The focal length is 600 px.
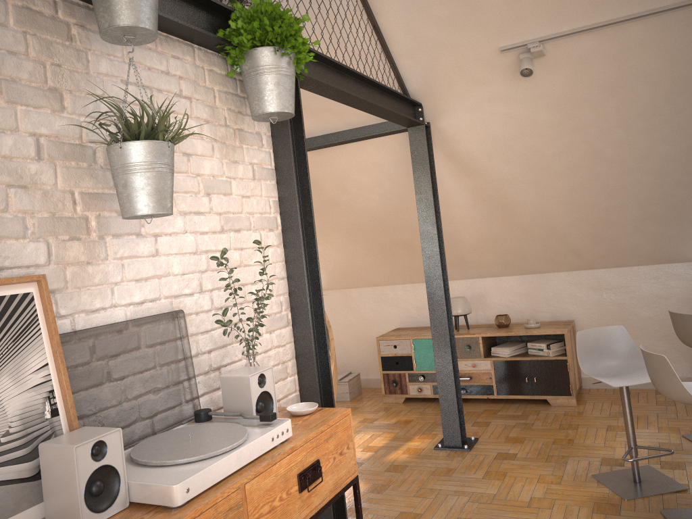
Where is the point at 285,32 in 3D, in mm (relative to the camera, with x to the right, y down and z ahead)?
(-226, -755, 2238)

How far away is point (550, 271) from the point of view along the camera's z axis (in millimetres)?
5598

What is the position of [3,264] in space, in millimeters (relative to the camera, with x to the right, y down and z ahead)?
(-859, 76, 1499)

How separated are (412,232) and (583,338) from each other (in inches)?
86.1

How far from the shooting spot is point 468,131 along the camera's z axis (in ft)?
14.6

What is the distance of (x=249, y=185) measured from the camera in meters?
2.48

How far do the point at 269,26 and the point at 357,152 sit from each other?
2.70 metres

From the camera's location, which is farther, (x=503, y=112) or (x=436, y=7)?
(x=503, y=112)

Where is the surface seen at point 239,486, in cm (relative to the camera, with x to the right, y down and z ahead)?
(-27, 64, 151)

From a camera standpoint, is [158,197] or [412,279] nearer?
[158,197]

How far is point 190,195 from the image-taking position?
2.15 meters

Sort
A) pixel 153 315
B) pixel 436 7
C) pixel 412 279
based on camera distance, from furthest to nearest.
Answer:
pixel 412 279
pixel 436 7
pixel 153 315

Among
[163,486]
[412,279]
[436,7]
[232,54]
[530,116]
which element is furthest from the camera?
[412,279]

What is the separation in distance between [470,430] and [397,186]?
2.05m

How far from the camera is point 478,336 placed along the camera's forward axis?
5.34 metres

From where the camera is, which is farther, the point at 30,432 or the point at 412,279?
the point at 412,279

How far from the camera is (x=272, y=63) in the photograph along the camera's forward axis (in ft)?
7.50

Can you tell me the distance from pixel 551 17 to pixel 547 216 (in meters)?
1.87

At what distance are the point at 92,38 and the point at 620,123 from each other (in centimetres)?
353

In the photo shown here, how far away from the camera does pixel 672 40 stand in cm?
358

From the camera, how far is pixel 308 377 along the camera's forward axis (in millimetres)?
2622

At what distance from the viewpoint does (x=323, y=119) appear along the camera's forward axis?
4655mm

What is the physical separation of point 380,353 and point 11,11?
4.69m
